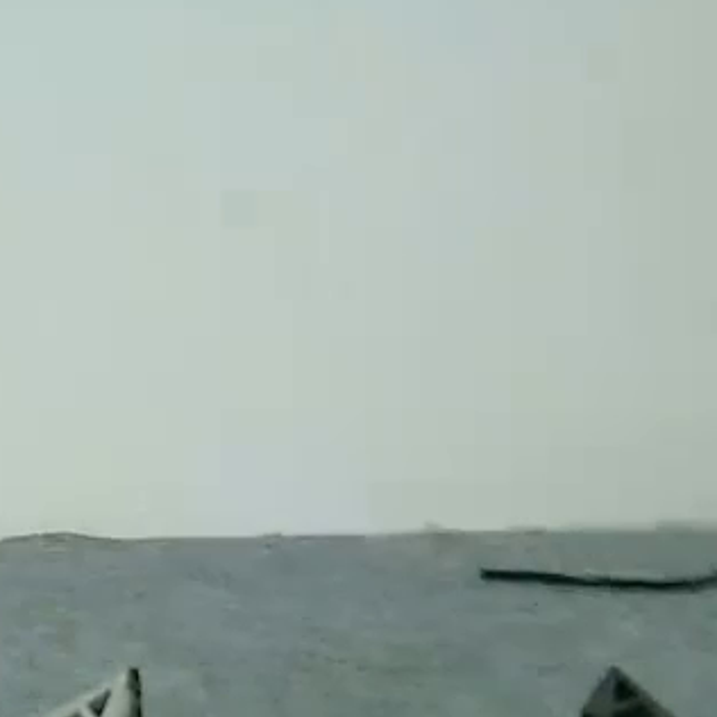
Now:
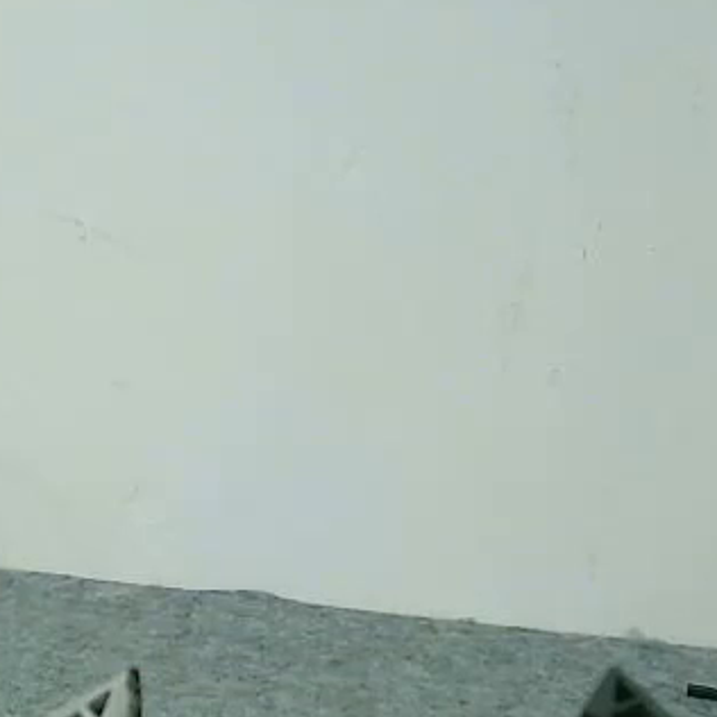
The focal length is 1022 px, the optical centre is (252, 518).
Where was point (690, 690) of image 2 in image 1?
[484, 574]
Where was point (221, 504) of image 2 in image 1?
[12, 449]
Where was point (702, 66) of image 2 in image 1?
out of view
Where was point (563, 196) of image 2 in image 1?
[312, 99]
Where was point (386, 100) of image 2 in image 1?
[121, 9]
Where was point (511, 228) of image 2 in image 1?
[266, 135]
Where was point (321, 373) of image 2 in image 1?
[95, 302]
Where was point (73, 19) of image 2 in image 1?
out of view
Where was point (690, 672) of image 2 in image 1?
[485, 557]
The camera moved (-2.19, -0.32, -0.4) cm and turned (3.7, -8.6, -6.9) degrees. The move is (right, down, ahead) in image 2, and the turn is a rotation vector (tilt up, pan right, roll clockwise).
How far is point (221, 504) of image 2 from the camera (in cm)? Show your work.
Match in image 1: (12, 449)
Lens distortion: small
Without the rotation = (12, 449) rotated by (-3.7, 8.6, 6.9) degrees = (175, 497)
Shift in x = 175 − 221 = -46 px
Pixels from centre = 175 − 252 = -77 px
Depth = (focal length × move right − pixels from centre × move ahead) / shift = (1022 × (-2.19) − (-77) × (-0.4)) / (-46) = (-2238.18 − 30.8) / (-46) = -2268.98 / (-46) = 49.3 cm
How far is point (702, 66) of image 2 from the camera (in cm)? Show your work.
Match in image 1: out of view, so can't triangulate
Estimated depth ≈ 39.0 cm
